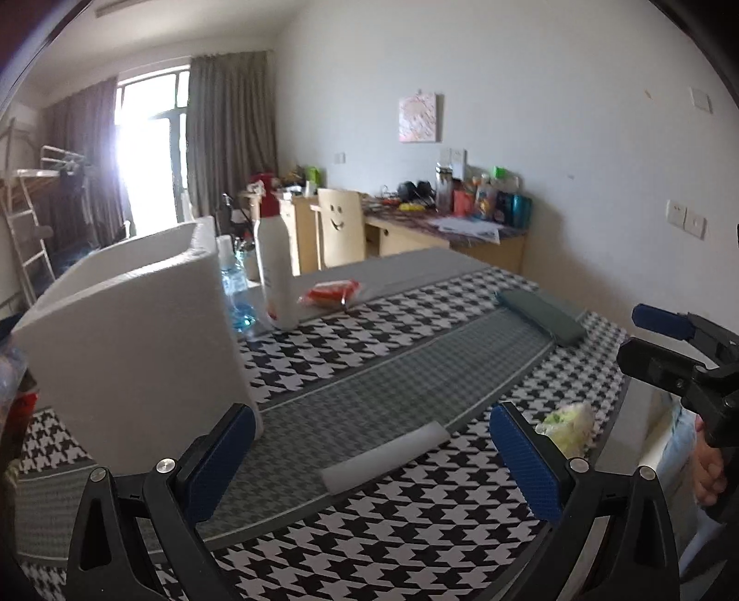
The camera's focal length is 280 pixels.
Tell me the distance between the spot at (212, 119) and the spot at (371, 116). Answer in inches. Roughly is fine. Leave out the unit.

91

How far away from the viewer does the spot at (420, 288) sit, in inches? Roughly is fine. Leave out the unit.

19

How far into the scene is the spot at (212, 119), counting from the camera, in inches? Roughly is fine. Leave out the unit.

93

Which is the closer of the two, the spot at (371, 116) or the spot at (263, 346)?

spot at (263, 346)

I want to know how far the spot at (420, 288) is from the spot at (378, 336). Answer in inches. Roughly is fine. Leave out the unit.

6

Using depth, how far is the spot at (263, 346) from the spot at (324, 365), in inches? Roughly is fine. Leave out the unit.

3

